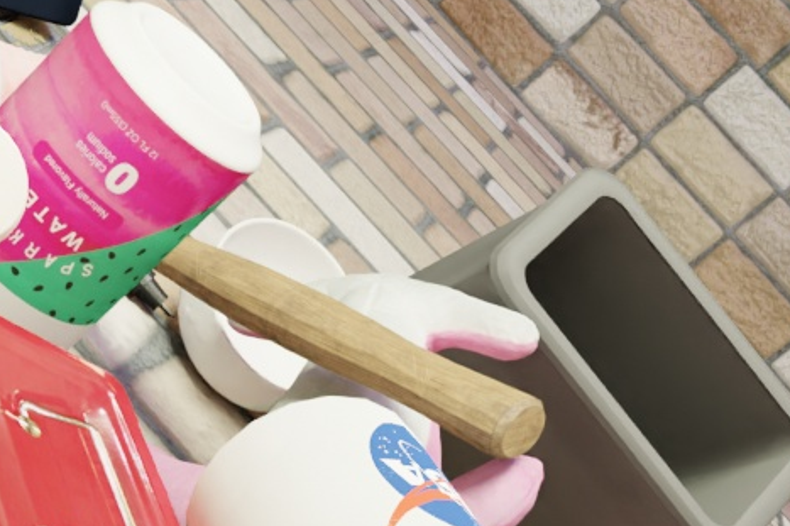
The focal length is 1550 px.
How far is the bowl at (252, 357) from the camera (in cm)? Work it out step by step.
Edge pixels: (312, 235), (204, 381)
Actual span ≈ 9.8 cm
Apparent span = √((312 - 204)² + (381 - 235)²) = 182 px
Distance = focal length · actual span / apparent span = 1550 · 9.8 / 182 = 83.5 cm
